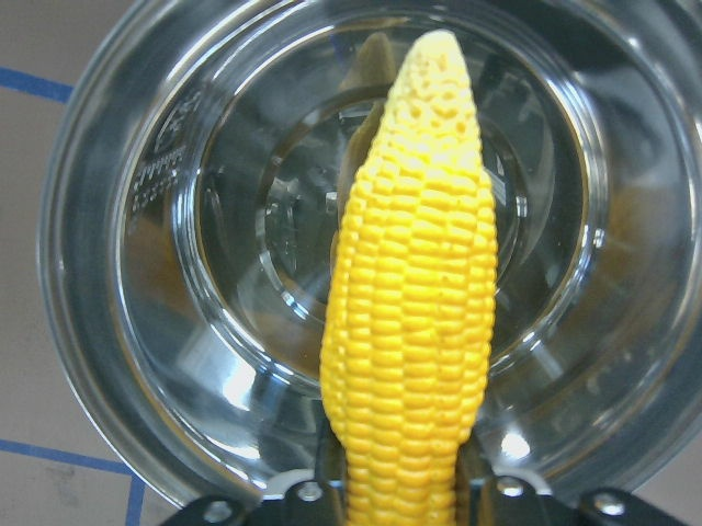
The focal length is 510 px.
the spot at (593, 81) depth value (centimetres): 18.2
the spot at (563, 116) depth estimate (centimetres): 20.8
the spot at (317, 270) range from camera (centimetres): 26.1
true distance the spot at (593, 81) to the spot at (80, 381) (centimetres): 20.6
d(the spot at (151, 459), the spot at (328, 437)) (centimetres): 8.1
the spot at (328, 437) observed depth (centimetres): 14.0
